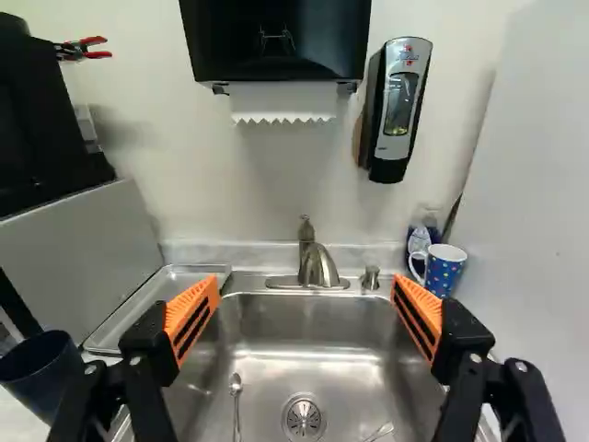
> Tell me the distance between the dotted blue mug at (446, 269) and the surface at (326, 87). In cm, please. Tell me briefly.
It comes to 50.1 centimeters.
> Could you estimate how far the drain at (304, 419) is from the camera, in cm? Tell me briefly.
It's about 55.2 centimeters away.
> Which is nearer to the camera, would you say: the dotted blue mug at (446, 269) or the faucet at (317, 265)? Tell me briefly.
The faucet, it seems.
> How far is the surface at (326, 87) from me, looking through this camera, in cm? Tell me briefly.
About 39.1 centimeters from the camera.
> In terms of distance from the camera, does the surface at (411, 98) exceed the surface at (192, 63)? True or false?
True.
